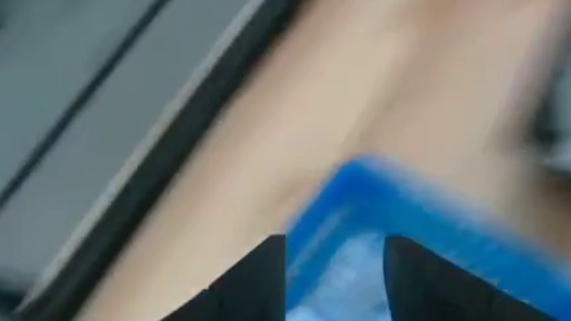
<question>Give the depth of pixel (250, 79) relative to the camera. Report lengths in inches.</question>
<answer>12.4in</answer>
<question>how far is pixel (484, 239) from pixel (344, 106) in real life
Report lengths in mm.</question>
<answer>142mm</answer>
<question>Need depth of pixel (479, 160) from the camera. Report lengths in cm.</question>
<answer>22.8cm</answer>
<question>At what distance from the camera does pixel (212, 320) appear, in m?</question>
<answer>0.063m</answer>
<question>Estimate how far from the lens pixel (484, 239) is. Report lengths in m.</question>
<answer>0.155m</answer>
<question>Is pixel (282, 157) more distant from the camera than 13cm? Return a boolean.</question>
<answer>true</answer>
